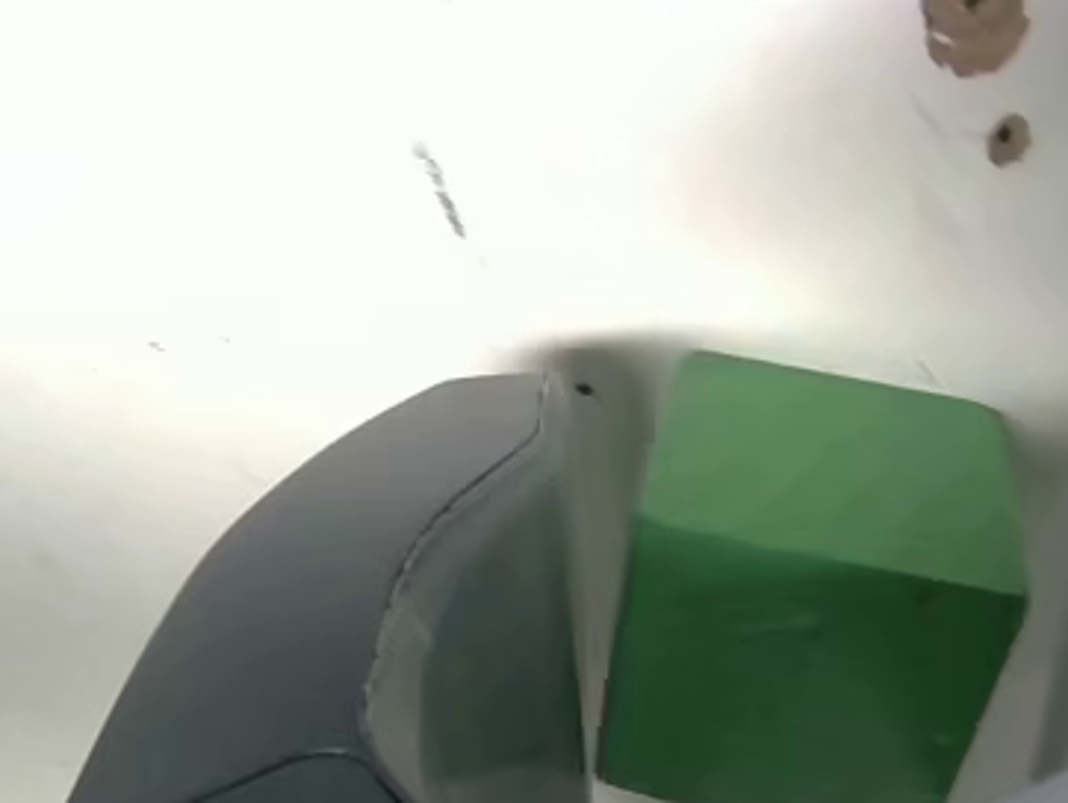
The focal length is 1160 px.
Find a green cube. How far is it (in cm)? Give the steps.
Position in the image: (815, 597)
Edges: (625, 565), (1014, 641)
Apparent span = sqrt((1014 - 625)^2 + (641 - 565)^2) = 396 px
Actual span: about 4.1 cm
Distance = focal length * actual span / apparent span = 1160 * 4.1 / 396 = 12.0 cm
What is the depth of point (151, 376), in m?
0.170
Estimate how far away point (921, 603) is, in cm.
11.7
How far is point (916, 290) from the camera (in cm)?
13.7
